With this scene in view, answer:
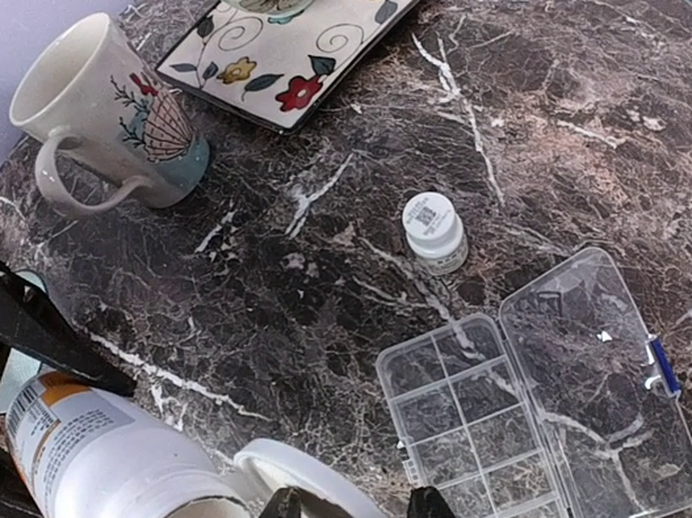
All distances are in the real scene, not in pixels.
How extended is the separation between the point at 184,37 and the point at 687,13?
0.467 meters

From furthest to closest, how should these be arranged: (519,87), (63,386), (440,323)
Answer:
(519,87), (440,323), (63,386)

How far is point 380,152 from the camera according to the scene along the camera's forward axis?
11.56 inches

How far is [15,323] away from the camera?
4.67 inches

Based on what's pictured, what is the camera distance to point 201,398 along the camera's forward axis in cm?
26.6

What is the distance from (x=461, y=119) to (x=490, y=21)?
4.22 inches

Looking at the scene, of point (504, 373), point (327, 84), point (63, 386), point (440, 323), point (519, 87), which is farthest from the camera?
point (327, 84)

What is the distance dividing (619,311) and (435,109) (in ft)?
0.581

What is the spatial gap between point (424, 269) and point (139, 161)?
0.199 m

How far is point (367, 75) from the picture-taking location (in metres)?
0.325

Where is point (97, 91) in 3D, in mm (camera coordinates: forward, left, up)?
(224, 145, 99)

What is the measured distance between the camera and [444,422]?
0.718ft

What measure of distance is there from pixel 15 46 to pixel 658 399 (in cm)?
76.7

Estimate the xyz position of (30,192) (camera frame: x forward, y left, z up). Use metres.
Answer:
(0.425, 0.359, 0.080)

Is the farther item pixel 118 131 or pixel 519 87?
pixel 519 87

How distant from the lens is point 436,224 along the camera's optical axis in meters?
0.208

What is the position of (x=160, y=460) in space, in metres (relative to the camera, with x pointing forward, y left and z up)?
(0.092, 0.044, -0.047)

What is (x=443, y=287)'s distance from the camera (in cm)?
24.7

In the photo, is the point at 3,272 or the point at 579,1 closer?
the point at 3,272

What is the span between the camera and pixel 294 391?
25.0cm

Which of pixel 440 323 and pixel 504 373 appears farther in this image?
pixel 440 323

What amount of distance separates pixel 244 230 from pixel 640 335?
0.254 meters

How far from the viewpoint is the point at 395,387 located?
0.233 m
